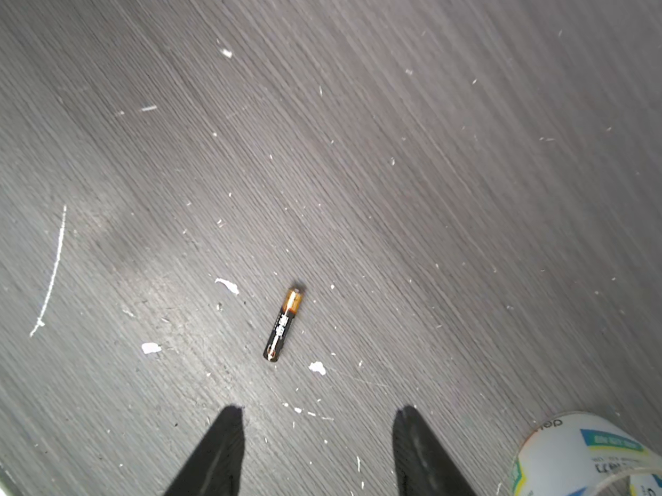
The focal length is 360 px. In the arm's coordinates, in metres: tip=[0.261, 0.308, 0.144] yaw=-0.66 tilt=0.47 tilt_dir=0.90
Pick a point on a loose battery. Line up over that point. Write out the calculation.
Loose battery: pixel (283, 325)
Going straight down, the gripper lands at: (315, 304)
Offset right in the image ~ -0.019 m
Offset up in the image ~ -0.010 m
Image right, in the arm's axes = (cos(yaw), sin(yaw)) = (cos(-0.66), sin(-0.66)) = (0.790, -0.613)
Image up, in the arm's axes = (-sin(yaw), cos(yaw)) = (0.613, 0.790)
Move = offset right * image right + offset up * image up = -0.019 * (0.790, -0.613) + (-0.010) * (0.613, 0.790) = (-0.021, 0.004) m
New position = tip + move = (0.261, 0.308) + (-0.021, 0.004) = (0.240, 0.312) m
Distance to move = sqrt((-0.021)**2 + 0.004**2) = 0.021 m
Lined up before the move (within 0.02 m)? 0.021 >= 0.02, so no
